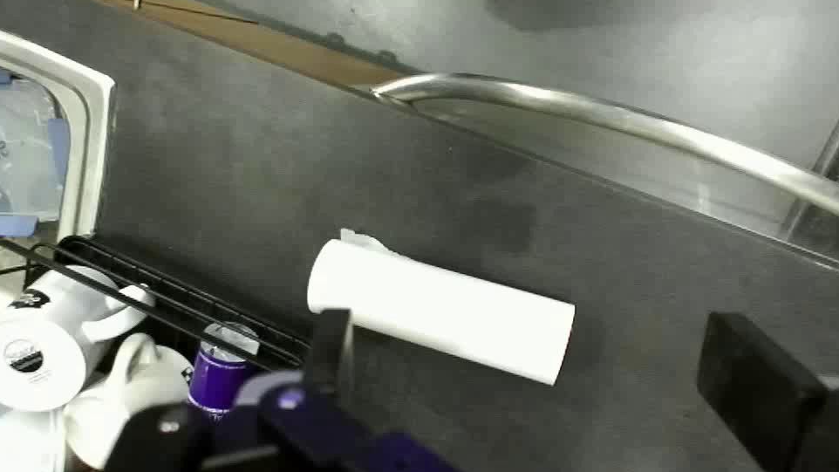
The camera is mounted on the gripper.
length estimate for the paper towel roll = 20.7 cm
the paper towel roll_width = 6.3 cm
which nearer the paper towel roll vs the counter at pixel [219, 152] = the paper towel roll
